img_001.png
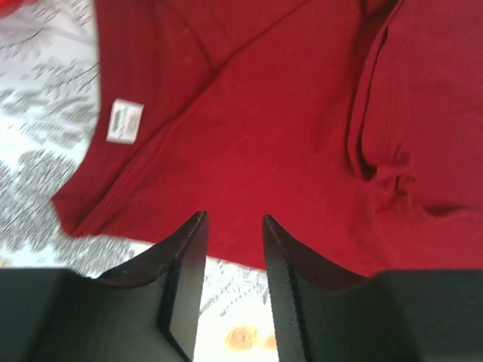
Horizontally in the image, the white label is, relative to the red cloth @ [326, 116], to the left.
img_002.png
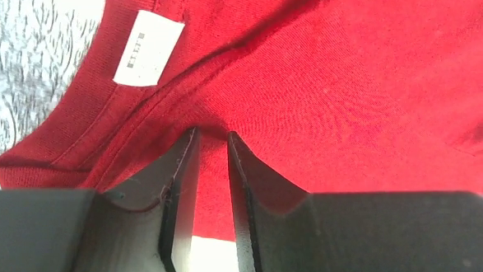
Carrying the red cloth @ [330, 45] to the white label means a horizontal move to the left in the frame.
